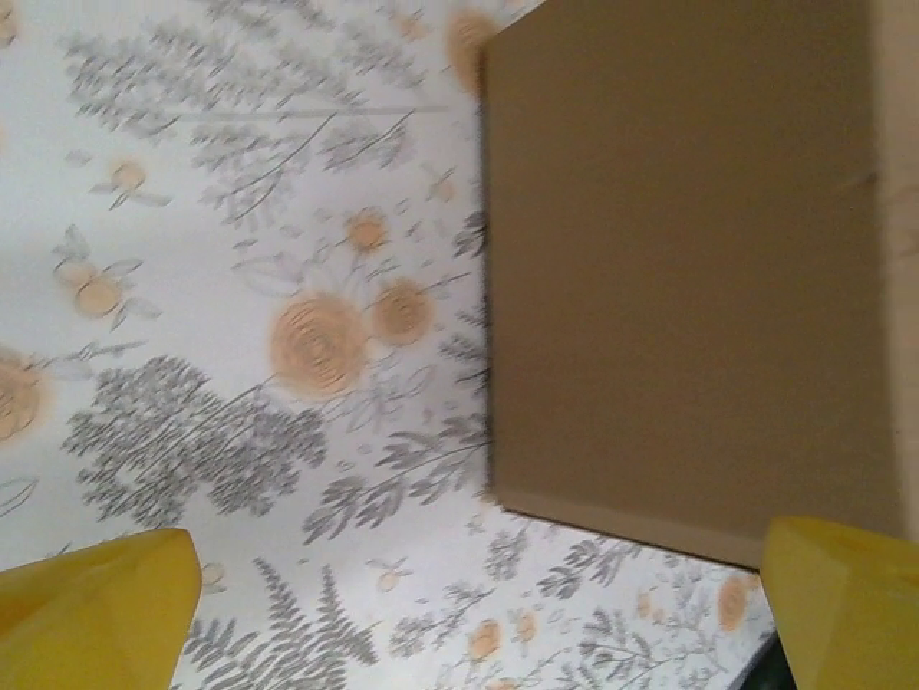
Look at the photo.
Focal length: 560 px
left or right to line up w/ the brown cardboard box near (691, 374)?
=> right
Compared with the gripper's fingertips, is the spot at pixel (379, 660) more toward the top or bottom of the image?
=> bottom
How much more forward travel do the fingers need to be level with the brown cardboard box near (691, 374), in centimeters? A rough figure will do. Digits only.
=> 10
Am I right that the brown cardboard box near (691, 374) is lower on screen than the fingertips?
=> no
